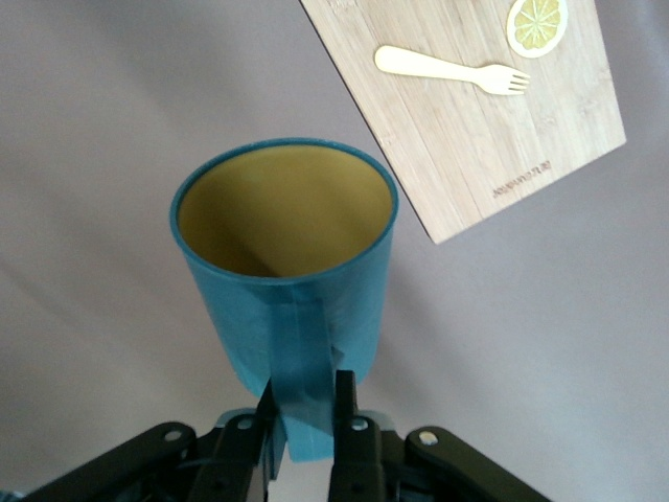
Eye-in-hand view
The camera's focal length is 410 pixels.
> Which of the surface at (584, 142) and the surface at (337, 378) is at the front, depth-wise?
The surface at (337, 378), by the look of it.
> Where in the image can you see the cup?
(284, 283)
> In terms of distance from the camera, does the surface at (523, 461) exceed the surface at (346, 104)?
yes
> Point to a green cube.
I can't tell, because I don't see any green cube.
